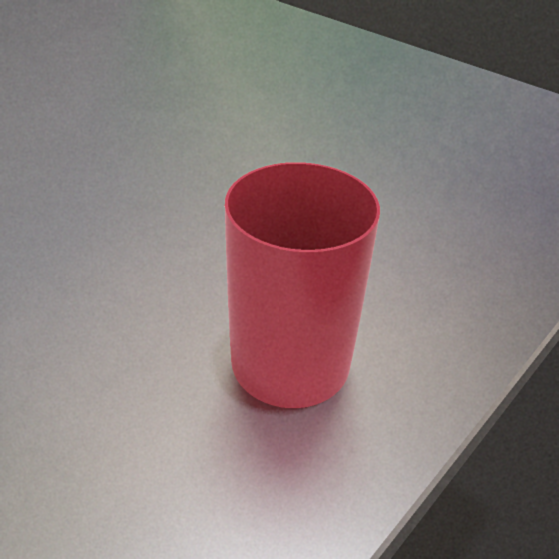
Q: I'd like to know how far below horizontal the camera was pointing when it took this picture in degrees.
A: around 42°
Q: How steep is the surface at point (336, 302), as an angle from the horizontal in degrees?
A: around 90°
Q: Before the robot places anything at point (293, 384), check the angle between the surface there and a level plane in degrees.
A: around 89°
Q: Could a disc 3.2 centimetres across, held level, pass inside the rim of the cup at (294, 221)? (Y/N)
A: Y
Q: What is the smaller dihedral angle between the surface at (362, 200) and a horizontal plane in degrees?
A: around 90°
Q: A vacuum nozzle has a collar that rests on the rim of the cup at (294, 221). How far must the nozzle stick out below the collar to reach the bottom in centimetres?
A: around 8.6 centimetres
